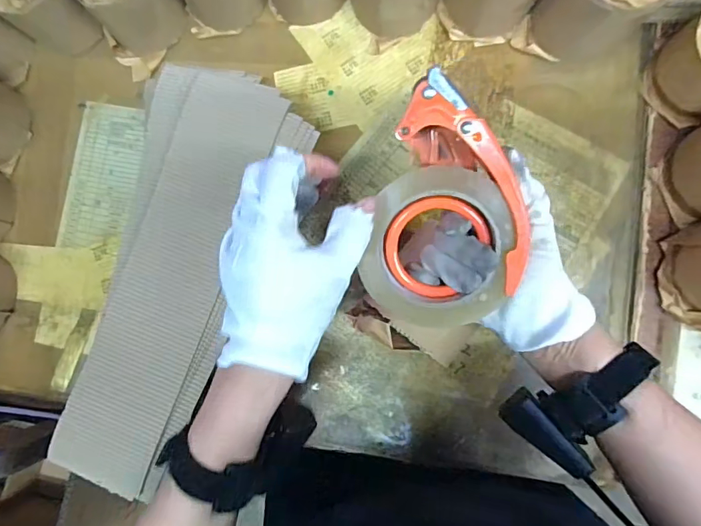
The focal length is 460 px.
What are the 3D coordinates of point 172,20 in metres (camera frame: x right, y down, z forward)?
(-0.203, -0.276, 0.509)

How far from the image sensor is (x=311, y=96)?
526 millimetres

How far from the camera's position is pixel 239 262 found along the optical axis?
27.7cm

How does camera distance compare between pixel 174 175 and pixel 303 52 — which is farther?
pixel 303 52

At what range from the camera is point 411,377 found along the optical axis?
502mm

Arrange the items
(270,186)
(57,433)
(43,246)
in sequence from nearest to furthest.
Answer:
1. (270,186)
2. (57,433)
3. (43,246)

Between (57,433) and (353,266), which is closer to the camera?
(353,266)

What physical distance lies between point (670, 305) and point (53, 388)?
0.673m

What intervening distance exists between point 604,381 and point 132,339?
0.403m

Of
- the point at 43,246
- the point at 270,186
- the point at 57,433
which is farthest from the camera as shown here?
the point at 43,246

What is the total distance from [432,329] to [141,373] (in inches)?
11.24

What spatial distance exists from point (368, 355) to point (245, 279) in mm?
262

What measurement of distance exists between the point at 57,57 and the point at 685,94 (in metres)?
0.687

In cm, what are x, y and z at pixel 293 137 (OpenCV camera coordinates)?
(-5.3, -11.5, 42.1)

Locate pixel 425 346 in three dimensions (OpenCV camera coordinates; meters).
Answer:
(0.063, 0.072, 0.406)

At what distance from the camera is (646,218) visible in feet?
1.658

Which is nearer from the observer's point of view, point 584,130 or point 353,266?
point 353,266

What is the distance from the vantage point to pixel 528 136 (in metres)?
0.516

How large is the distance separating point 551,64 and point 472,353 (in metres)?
0.323

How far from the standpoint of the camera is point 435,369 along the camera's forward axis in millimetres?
502

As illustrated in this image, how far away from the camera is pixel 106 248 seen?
0.523m

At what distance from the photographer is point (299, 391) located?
0.505 m

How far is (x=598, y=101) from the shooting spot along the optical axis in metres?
0.521
